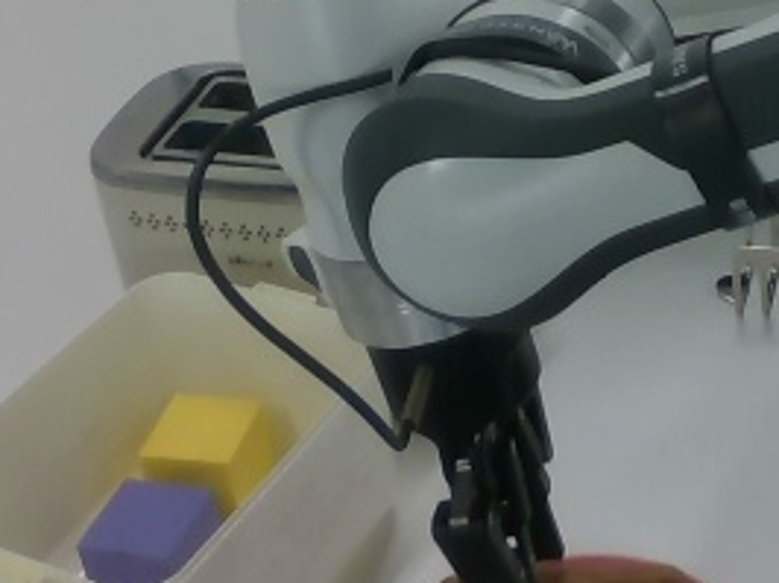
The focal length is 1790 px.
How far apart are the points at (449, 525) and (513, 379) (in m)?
0.071
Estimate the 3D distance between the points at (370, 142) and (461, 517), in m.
0.230
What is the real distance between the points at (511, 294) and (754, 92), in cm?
11.7
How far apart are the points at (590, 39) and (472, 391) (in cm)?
19.4
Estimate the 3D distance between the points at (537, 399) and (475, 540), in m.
0.120
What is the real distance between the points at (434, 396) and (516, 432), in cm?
7.6
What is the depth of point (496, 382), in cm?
79.7
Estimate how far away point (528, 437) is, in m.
0.859
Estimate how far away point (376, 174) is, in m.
0.632
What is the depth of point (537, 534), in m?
0.904
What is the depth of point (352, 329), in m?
0.786
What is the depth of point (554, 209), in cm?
61.6
